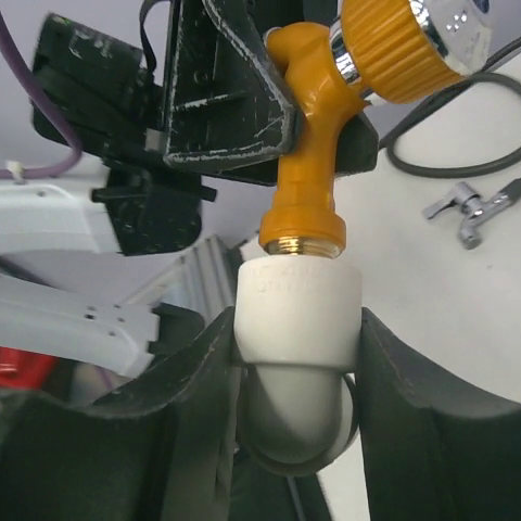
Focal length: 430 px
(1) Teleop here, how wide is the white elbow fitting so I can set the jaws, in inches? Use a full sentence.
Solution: The white elbow fitting is roughly 1.1 inches across.
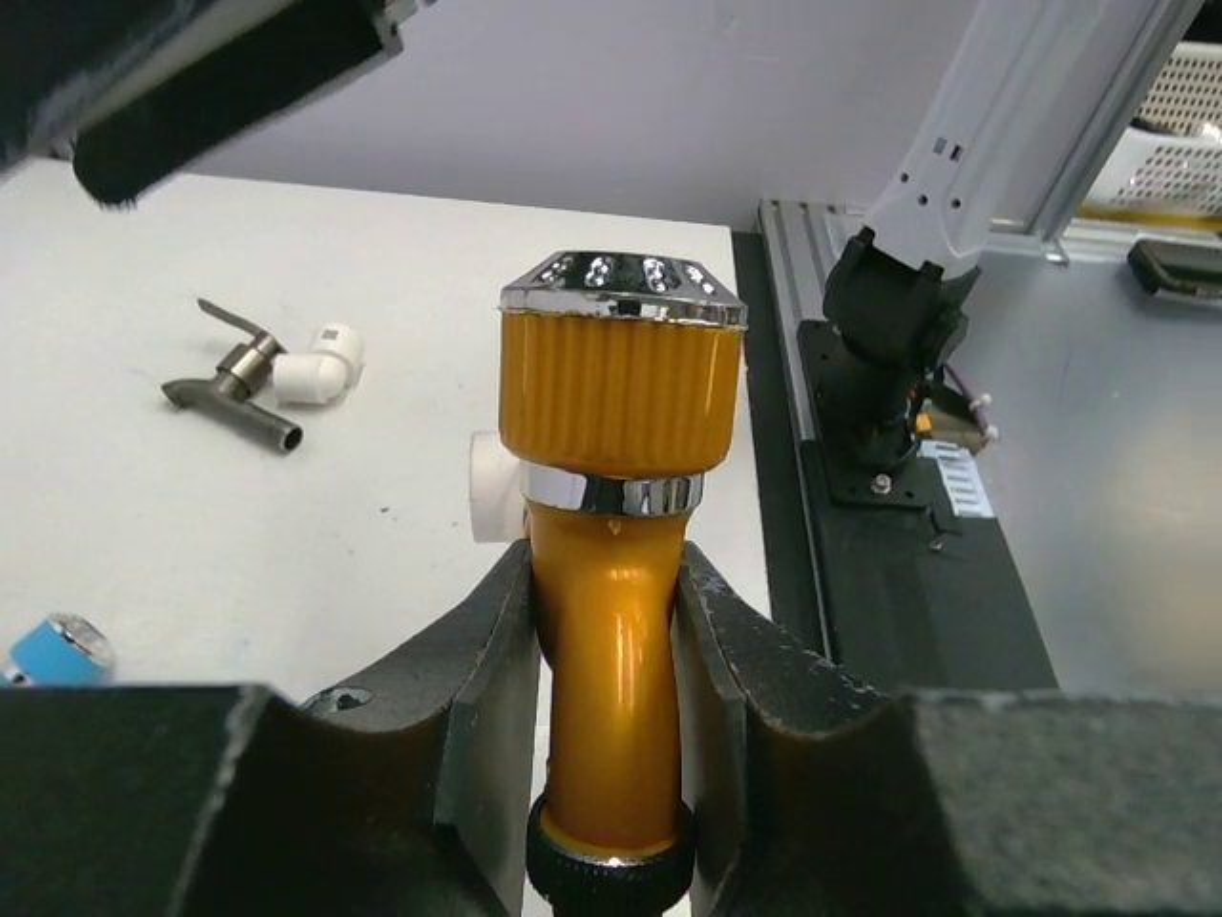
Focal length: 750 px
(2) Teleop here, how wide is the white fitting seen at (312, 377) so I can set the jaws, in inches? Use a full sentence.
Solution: The white fitting seen at (312, 377) is roughly 1.5 inches across.
